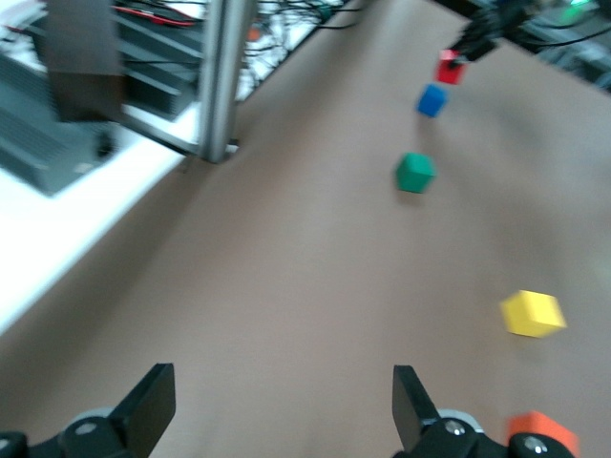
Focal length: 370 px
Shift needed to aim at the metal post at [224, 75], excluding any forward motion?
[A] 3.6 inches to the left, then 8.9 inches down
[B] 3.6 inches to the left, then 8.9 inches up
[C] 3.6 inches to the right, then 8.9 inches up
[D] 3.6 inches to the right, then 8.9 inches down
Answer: [B]
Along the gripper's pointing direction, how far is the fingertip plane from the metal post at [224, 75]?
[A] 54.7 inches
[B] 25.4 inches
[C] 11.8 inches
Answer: [C]
